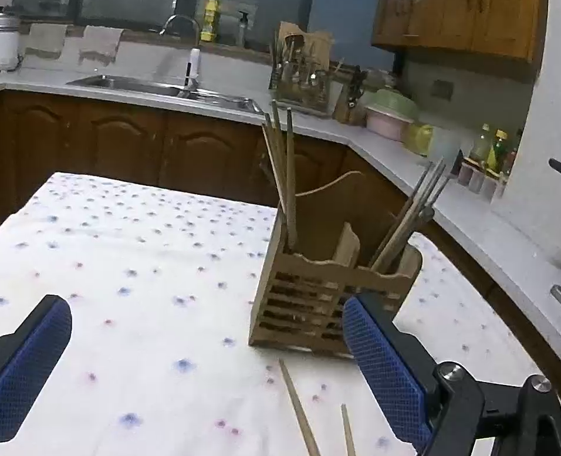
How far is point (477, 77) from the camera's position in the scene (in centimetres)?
137.6

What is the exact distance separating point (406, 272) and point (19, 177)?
1538 millimetres

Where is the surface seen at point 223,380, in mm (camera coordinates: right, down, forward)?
(-47, 143, 315)

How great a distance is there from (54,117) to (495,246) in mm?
1503

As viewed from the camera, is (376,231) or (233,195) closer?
(376,231)

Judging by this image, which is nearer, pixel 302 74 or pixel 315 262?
pixel 315 262

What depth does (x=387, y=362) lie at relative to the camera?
89 mm

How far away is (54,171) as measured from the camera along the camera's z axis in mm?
1262

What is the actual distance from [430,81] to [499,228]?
1205 mm

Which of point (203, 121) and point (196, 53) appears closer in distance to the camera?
point (203, 121)

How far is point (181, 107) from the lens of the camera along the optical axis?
123.9 centimetres

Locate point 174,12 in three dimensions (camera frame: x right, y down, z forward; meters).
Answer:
(-0.534, -1.183, 1.668)

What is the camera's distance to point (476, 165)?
3.711ft

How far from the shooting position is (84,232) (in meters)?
0.45

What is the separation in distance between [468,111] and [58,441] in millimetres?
1747

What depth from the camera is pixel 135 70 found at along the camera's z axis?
161.8 cm

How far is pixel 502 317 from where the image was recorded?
1.891 feet
